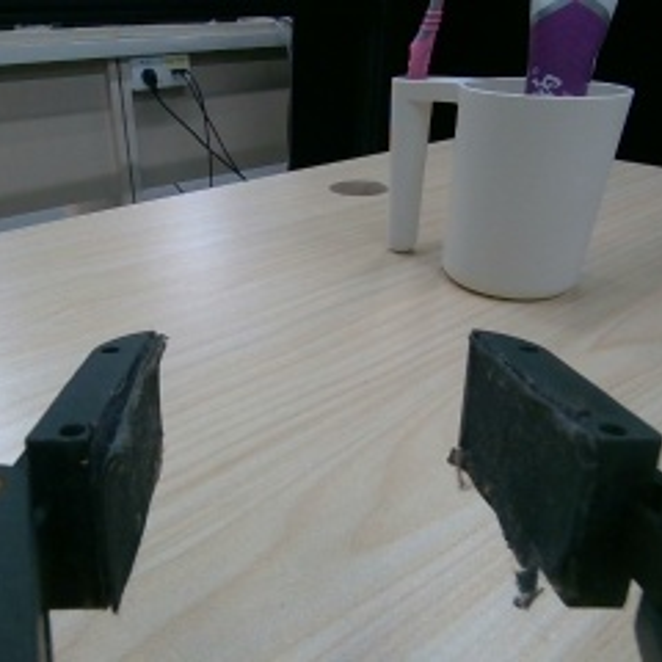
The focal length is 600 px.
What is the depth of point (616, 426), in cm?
7.0
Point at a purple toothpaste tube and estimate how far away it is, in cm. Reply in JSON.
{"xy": [564, 39], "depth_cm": 26.6}
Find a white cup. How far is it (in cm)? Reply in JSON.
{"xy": [533, 144], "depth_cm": 26.1}
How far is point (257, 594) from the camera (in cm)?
15.7
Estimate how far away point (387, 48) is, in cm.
127.4
